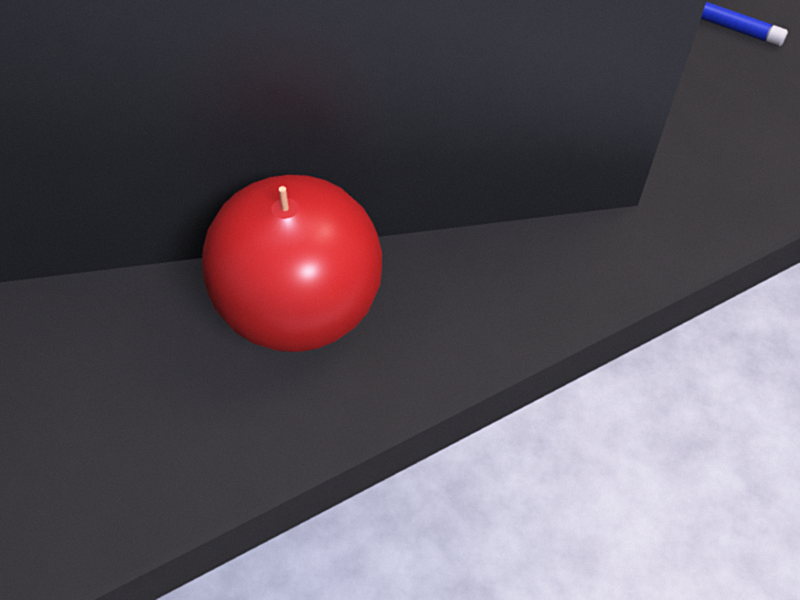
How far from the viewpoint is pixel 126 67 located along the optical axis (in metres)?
0.299

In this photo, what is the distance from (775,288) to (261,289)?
3.665ft

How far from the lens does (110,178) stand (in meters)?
0.339

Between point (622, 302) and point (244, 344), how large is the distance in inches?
6.26

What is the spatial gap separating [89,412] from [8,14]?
148 mm

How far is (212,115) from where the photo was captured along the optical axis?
322 mm

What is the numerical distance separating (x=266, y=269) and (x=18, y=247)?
0.399 ft

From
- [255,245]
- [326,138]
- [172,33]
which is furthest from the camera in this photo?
[326,138]

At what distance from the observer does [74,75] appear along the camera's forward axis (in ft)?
0.980

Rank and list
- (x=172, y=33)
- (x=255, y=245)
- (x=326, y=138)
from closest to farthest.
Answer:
(x=172, y=33)
(x=255, y=245)
(x=326, y=138)

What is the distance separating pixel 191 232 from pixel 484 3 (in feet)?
0.506

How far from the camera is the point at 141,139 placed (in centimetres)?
32.6

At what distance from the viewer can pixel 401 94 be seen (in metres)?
0.329

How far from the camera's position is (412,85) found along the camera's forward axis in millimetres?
326

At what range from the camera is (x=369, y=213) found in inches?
14.94

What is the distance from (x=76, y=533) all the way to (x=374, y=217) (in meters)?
0.172

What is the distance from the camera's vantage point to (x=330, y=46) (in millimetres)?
306

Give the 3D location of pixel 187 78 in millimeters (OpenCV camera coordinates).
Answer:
(-74, -77, 307)

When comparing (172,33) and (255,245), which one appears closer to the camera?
(172,33)

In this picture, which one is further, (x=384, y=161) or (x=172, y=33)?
(x=384, y=161)

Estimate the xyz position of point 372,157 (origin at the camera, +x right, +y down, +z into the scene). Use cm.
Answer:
(-1.1, -5.7, 35.3)

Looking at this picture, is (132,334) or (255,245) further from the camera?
(132,334)

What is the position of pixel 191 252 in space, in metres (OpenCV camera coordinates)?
(-0.090, -0.021, 0.381)
